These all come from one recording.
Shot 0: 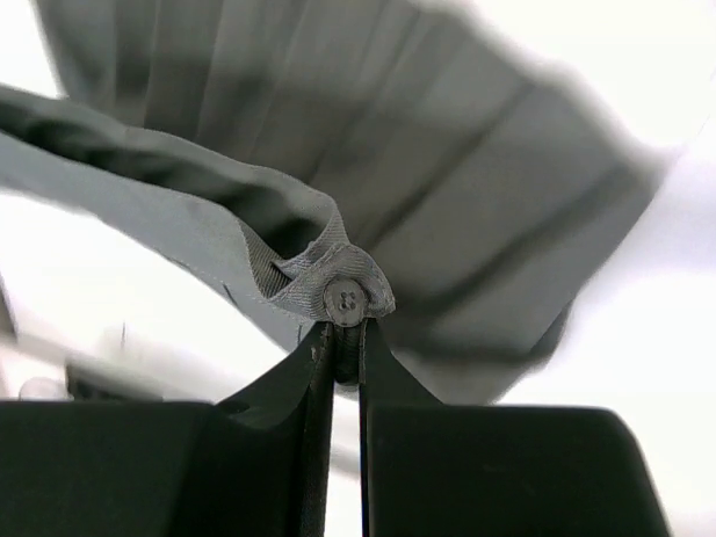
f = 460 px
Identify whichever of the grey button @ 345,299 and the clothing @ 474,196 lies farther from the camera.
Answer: clothing
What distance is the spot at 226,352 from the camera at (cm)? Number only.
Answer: 49.2
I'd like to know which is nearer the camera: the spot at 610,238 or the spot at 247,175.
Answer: spot at 247,175
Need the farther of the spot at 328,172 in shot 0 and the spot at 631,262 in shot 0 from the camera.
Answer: spot at 328,172 in shot 0
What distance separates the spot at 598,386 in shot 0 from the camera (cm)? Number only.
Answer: 32.2
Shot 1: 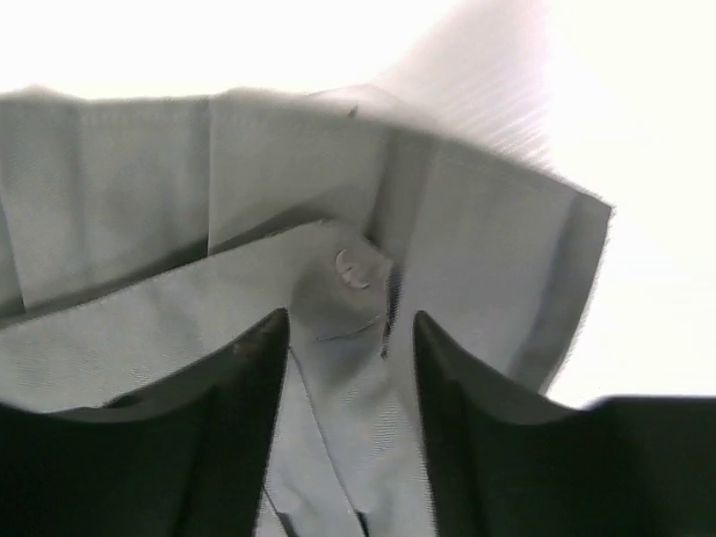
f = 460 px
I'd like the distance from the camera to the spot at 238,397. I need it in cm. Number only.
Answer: 9.5
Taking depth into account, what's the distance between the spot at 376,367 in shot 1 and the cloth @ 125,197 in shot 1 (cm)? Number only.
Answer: 13.2
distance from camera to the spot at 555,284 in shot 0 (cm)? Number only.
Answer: 30.4
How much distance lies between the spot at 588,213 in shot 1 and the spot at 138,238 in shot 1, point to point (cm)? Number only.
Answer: 19.8
